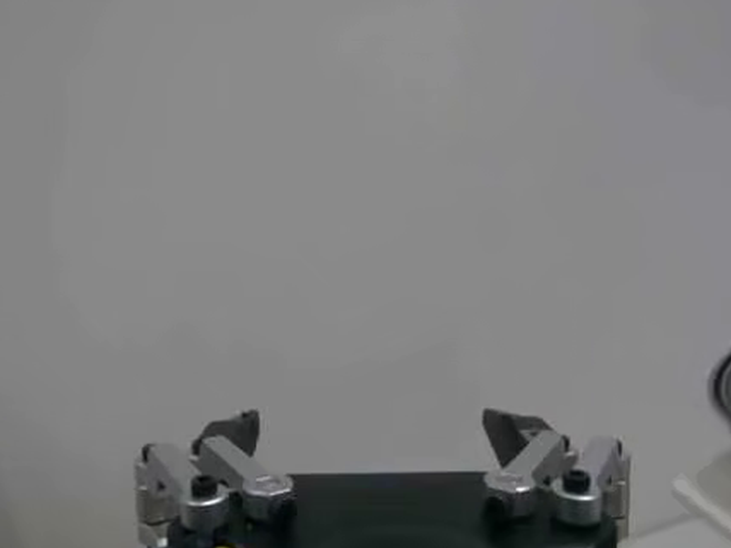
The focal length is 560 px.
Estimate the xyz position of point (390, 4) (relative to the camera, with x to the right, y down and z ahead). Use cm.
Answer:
(2.5, -27.9, 58.9)

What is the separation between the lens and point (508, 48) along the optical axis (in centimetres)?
58.3

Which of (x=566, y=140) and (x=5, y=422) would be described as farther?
(x=5, y=422)

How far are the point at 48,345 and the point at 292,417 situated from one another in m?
0.297

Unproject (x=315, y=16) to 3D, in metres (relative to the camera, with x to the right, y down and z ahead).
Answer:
(-0.053, -0.271, 0.594)

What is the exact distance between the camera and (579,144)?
583 millimetres

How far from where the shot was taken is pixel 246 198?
608mm

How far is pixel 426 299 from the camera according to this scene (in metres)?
0.601

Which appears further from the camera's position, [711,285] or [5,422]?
[5,422]

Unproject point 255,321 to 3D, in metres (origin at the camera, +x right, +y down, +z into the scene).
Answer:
(-0.122, 0.053, 0.614)

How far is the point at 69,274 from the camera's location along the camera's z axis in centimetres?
62.5

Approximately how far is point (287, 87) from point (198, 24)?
11.9 cm

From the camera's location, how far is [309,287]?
60.8 cm

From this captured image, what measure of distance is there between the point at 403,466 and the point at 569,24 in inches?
19.36

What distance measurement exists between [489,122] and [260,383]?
371 millimetres

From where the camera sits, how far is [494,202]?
1.940ft

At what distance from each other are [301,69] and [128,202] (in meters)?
0.239

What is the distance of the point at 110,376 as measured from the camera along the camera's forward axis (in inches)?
24.73

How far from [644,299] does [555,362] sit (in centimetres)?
11.0

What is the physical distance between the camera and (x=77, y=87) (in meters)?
0.612
